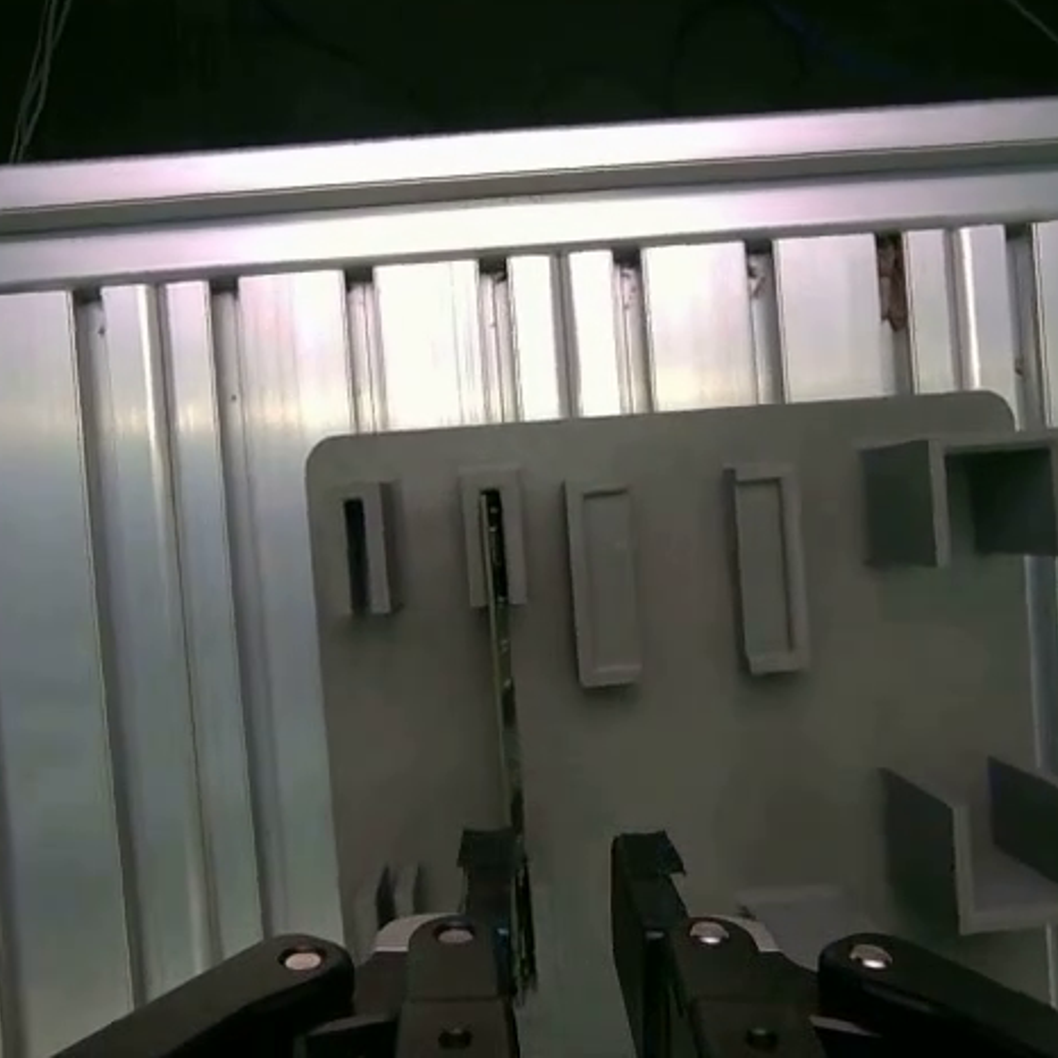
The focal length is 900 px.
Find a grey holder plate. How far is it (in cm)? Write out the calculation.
Location: (729, 661)
Opposite edges: (332, 756), (1032, 705)
Size in pixels = sqrt((1032 - 332)^2 + (756 - 705)^2) = 702 px
Actual size: about 20.6 cm
Distance from the camera = focal length * actual size / size in pixels = 900 * 20.6 / 702 = 26.4 cm
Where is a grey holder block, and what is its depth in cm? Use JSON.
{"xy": [1006, 859], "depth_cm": 25.0}
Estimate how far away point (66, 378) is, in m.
0.262
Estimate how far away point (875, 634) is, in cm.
26.1
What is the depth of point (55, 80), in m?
1.080
